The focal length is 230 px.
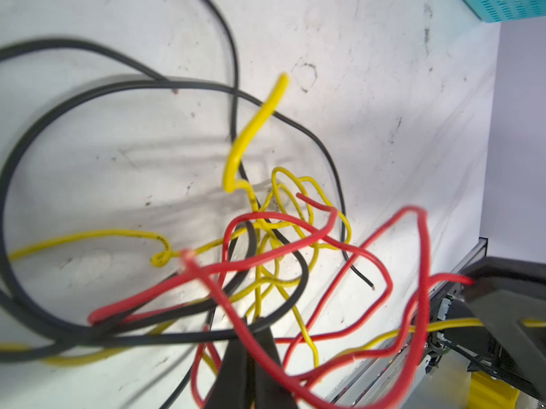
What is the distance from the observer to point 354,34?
0.192 metres

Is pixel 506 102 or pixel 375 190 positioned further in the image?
pixel 506 102

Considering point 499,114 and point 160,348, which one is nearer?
point 160,348

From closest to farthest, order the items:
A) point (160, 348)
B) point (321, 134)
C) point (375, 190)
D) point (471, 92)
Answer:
point (160, 348)
point (321, 134)
point (375, 190)
point (471, 92)

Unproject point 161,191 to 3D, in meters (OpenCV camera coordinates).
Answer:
(-0.055, -0.006, 0.108)

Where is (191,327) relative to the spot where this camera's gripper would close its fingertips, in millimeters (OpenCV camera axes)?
(-36, 15, 33)

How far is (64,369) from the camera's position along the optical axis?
0.091 metres

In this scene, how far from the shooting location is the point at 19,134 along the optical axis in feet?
0.243

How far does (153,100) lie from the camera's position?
101mm

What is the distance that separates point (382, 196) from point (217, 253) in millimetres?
190

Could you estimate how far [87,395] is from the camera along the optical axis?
9.7 centimetres

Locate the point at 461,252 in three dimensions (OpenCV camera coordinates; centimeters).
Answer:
(35.5, 8.5, 47.8)

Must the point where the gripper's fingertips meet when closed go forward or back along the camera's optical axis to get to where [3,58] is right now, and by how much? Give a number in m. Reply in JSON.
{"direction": "back", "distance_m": 0.025}

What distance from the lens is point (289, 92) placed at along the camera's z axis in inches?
6.07

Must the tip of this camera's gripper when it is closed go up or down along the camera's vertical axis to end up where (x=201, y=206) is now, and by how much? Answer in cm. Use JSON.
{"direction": "up", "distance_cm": 4.9}

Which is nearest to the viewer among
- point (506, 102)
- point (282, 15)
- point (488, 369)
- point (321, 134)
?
point (282, 15)

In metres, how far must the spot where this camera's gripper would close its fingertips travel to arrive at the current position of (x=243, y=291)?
0.037

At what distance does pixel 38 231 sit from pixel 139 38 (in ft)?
0.281

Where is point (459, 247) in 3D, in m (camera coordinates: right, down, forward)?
(0.347, 0.076, 0.470)

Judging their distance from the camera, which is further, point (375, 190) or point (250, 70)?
point (375, 190)

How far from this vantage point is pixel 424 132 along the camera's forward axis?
0.304 m

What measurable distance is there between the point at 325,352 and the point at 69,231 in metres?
0.215

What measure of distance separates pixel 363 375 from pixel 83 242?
0.311 metres

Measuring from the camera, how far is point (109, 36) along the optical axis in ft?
0.289

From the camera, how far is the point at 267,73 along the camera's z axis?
0.462ft

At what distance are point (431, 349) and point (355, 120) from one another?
36.0 centimetres
